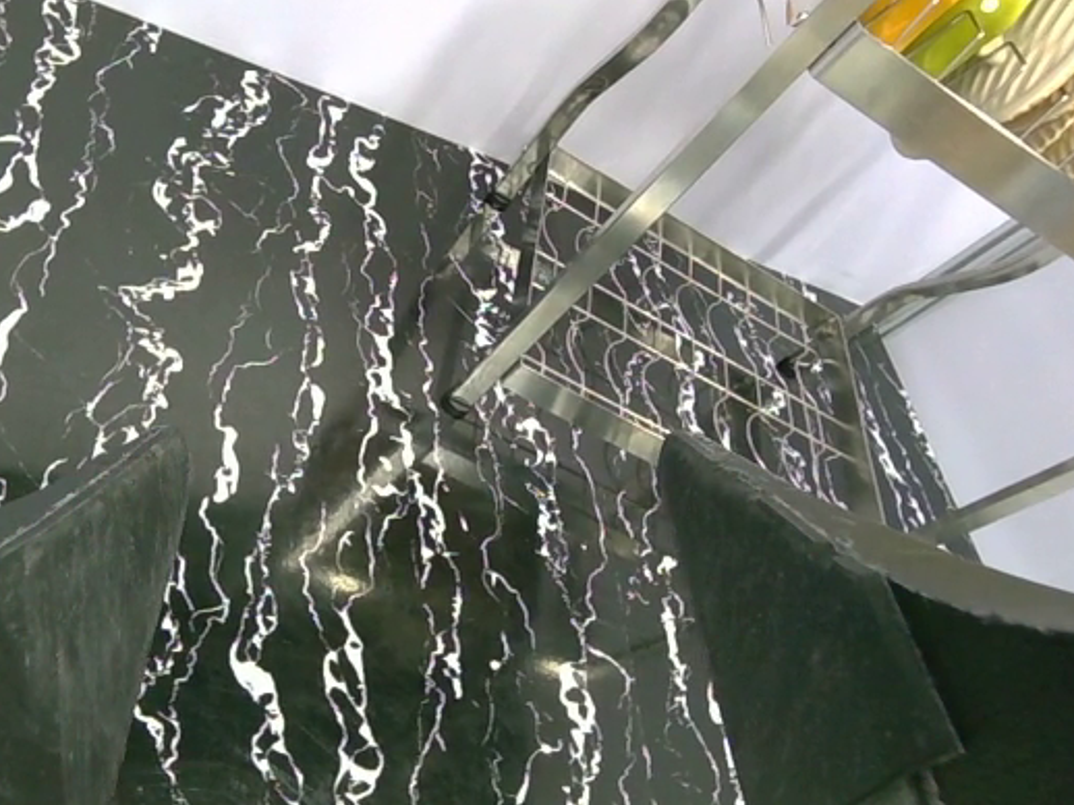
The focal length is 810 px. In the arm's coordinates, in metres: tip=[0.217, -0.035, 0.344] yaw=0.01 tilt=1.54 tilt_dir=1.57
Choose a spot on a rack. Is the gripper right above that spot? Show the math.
Rack: at (931, 127)
Where the gripper would land: (108, 769)
Offset right in the picture ≈ 0.269 m
Offset up in the picture ≈ 0.252 m
Picture right, in the arm's axes = (cos(yaw), sin(yaw)) = (cos(0.01), sin(0.01)) = (1.000, 0.010)
Picture up, in the arm's axes = (-sin(yaw), cos(yaw)) = (-0.010, 1.000)
Move = offset right × picture right + offset up × picture up = 0.269 × (1.000, 0.010) + 0.252 × (-0.010, 1.000) = (0.266, 0.255) m
Target = tip + move = (0.217, -0.035) + (0.266, 0.255) = (0.483, 0.220) m
Distance to move = √(0.266² + 0.255²) = 0.368 m
Lined up (within 0.02 m)? 0.368 ≥ 0.02, so no
